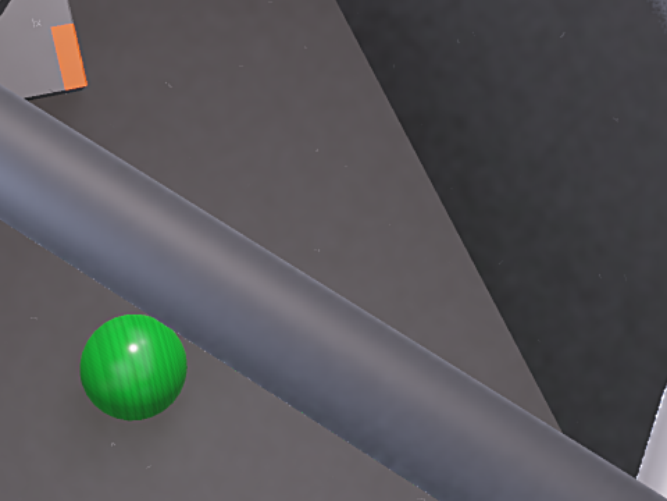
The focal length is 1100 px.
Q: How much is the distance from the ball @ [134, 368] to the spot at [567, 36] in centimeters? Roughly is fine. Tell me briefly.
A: Close to 19 cm.
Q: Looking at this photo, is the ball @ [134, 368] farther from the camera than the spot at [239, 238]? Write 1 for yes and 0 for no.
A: 1
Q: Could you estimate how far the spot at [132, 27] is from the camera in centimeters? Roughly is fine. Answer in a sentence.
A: It's about 57 cm away.
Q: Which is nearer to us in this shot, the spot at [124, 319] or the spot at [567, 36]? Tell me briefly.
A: The spot at [567, 36], I think.
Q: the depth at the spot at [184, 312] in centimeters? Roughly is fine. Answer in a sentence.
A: The spot at [184, 312] sits about 22 cm away.
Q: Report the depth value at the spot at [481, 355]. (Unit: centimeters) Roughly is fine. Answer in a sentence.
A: It's about 45 cm away.
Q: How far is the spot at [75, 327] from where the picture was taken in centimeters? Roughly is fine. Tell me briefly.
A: 45 cm or so.
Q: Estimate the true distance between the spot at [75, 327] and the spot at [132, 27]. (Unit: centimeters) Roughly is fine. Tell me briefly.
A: Straight line: 19 cm.
